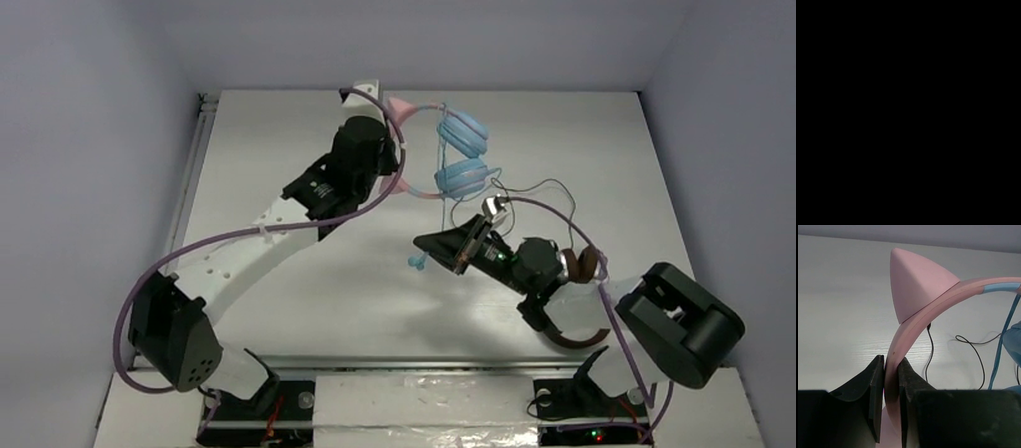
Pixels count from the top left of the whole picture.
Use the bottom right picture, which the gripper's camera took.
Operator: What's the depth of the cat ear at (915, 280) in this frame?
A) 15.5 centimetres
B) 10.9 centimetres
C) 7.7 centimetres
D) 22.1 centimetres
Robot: B) 10.9 centimetres
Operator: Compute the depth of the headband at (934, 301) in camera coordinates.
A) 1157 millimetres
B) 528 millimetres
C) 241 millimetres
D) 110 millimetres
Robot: D) 110 millimetres
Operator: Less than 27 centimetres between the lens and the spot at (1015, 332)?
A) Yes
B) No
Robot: A) Yes
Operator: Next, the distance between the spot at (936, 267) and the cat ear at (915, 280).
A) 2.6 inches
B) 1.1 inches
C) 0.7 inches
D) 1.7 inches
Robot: C) 0.7 inches
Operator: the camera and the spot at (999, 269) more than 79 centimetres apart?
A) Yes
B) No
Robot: B) No
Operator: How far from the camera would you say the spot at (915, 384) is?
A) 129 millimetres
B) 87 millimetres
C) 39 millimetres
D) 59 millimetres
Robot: B) 87 millimetres
